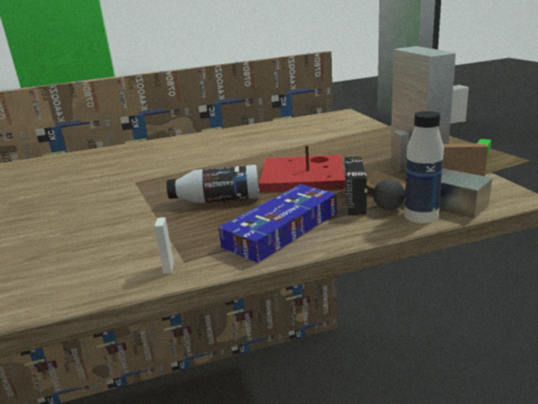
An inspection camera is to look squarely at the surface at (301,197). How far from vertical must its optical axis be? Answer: 0°
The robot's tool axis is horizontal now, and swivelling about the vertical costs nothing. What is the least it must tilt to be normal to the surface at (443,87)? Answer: 0°
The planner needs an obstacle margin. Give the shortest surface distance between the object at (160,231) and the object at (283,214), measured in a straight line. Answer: 6.2cm
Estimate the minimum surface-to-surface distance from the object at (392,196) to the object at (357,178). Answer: 1.0cm
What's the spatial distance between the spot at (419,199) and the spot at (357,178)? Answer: 8.3cm
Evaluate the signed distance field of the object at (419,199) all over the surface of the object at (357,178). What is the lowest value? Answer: 4.9cm
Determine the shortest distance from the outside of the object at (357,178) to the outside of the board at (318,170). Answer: 0.5cm
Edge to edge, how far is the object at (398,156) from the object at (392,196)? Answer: 12.0cm
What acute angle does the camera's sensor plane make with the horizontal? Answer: 66°
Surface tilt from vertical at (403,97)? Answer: 0°
